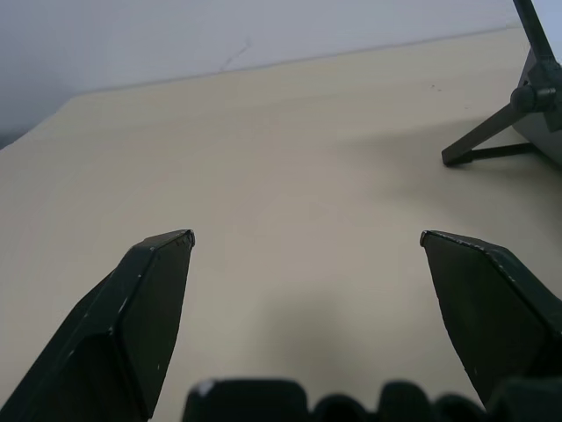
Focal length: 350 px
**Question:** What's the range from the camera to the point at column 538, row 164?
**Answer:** Around 248 millimeters.

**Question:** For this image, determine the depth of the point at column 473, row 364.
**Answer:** It's about 76 millimeters away.

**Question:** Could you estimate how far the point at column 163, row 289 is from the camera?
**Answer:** I'd estimate 76 millimeters.

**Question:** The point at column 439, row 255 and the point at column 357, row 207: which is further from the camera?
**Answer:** The point at column 357, row 207 lies farther out.

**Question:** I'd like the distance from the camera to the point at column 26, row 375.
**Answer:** That's 53 millimeters.

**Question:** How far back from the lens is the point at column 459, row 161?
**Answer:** Approximately 259 millimeters.

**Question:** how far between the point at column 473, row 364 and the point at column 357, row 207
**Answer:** Close to 161 millimeters.

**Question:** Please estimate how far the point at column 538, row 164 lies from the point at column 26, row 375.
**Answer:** I get 306 millimeters.

